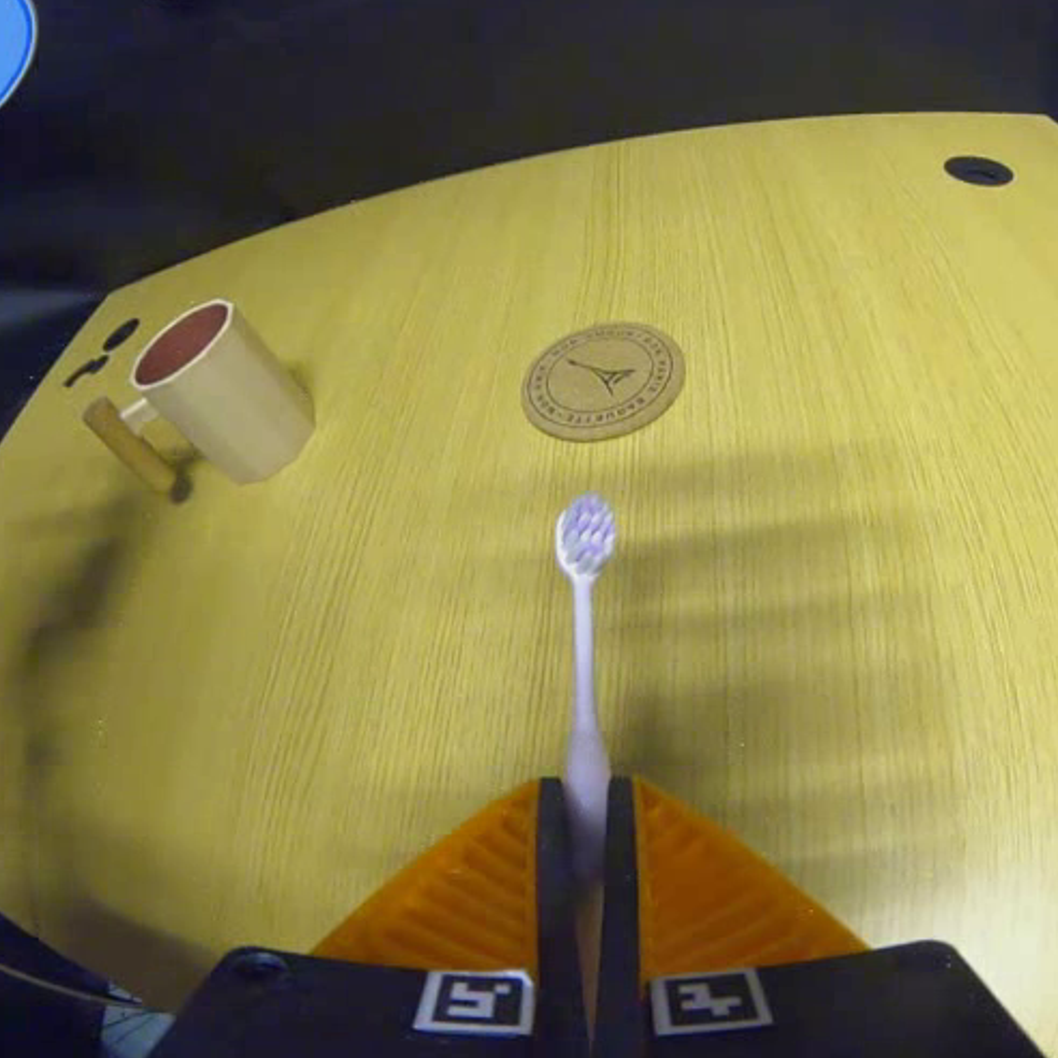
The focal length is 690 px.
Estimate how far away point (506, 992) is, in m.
0.060
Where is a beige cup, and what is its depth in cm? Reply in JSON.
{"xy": [222, 385], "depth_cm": 34.6}
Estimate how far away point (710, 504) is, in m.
0.313
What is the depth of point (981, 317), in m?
0.333
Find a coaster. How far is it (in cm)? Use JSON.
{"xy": [603, 381], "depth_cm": 38.0}
